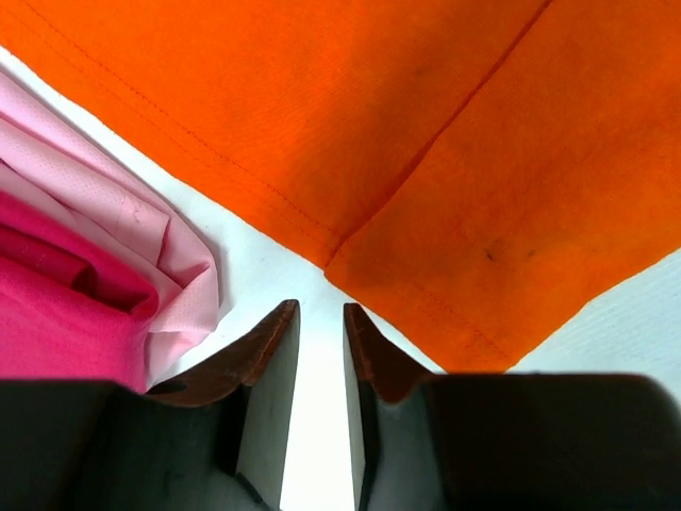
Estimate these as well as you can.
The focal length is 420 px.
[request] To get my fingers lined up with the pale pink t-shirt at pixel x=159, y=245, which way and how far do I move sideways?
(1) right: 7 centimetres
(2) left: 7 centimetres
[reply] 2
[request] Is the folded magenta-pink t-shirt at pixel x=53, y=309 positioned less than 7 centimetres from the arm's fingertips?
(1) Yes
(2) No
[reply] 2
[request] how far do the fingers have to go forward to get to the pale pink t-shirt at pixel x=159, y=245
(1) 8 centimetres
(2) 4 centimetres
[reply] 2
